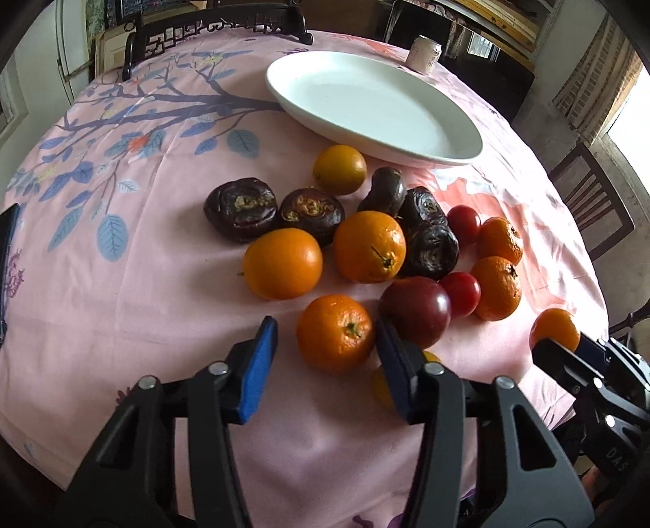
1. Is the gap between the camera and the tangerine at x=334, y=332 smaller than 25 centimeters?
Yes.
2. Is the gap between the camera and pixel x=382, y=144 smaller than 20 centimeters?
Yes.
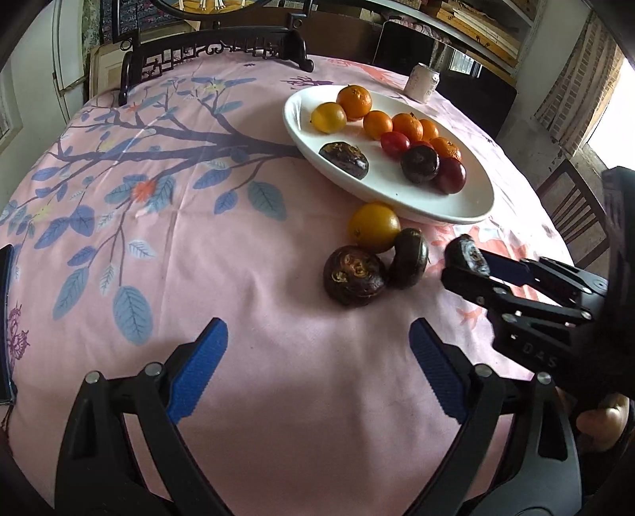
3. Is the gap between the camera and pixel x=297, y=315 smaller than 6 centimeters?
No.
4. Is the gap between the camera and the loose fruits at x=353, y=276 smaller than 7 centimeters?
No.
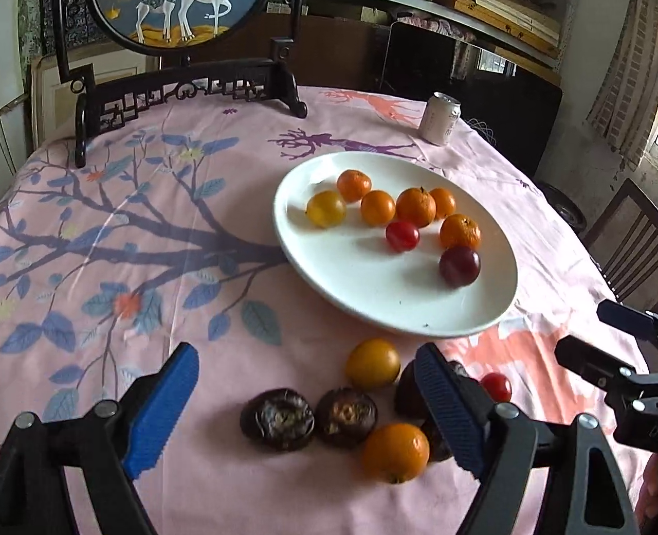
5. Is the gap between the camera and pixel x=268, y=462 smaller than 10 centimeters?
No.
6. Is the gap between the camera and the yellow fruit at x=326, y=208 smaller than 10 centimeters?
No.
